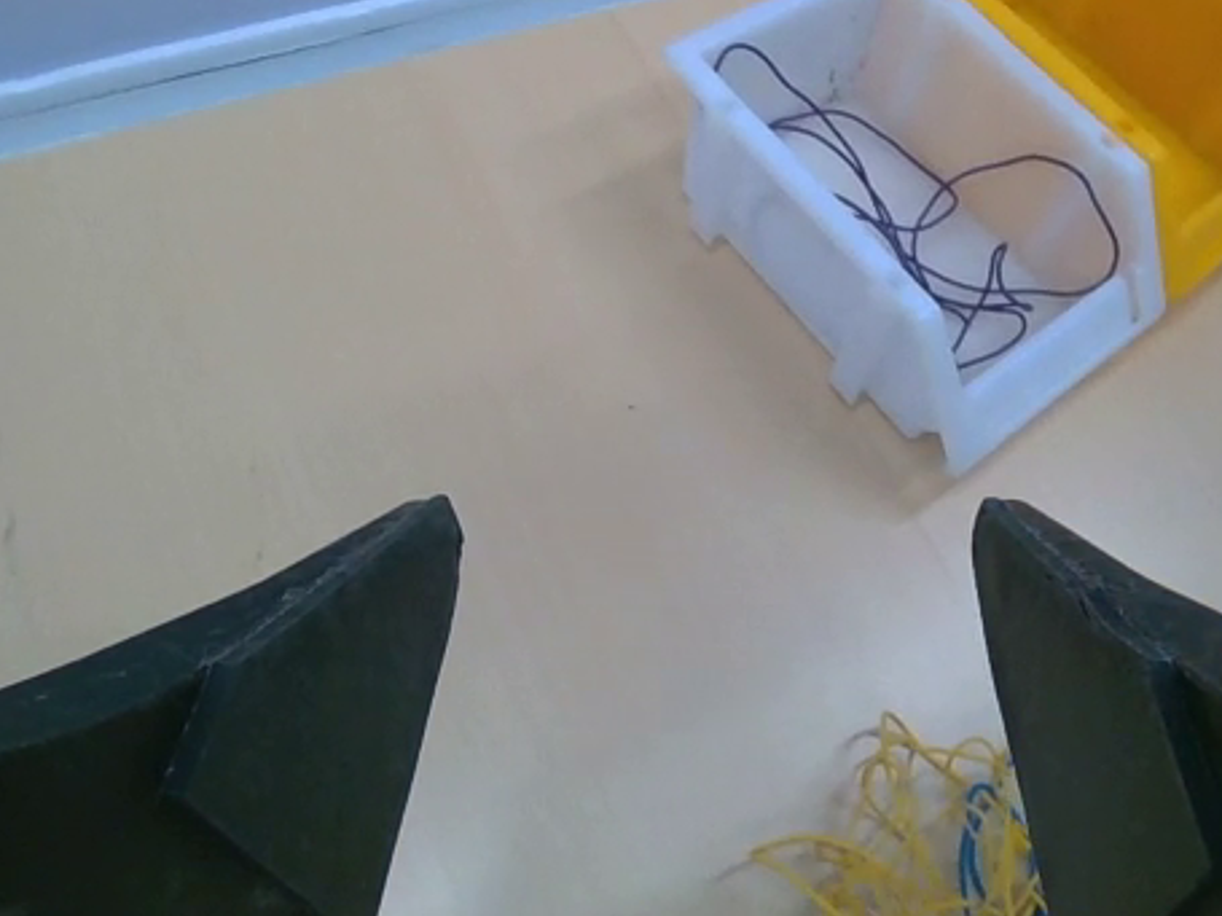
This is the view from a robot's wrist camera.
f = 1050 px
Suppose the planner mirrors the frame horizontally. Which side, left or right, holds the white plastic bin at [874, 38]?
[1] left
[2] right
[1]
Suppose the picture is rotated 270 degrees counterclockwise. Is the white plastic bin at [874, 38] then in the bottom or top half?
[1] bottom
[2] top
[1]
